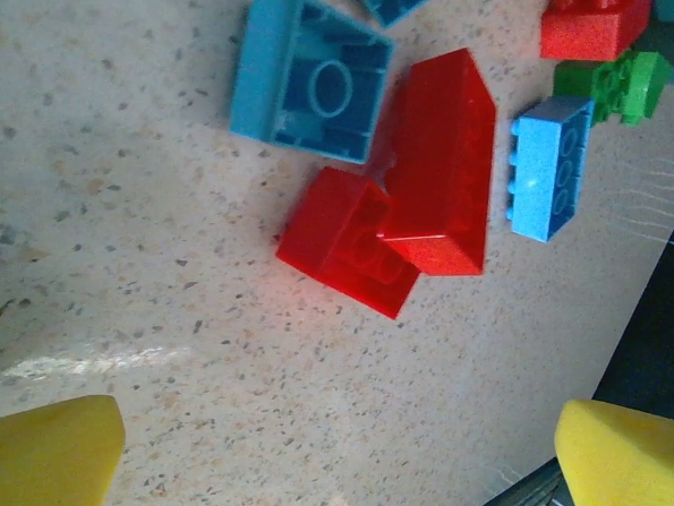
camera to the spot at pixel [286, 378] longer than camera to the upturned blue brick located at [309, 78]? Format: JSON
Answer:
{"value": true}
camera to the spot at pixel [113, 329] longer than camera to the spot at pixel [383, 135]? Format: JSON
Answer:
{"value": false}
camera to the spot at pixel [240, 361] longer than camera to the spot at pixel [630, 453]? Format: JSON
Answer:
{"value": true}
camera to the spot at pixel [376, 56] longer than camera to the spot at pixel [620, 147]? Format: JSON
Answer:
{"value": false}
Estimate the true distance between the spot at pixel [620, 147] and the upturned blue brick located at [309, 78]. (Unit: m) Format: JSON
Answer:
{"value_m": 0.312}
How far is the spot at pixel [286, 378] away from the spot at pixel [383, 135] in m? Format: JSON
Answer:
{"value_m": 0.094}
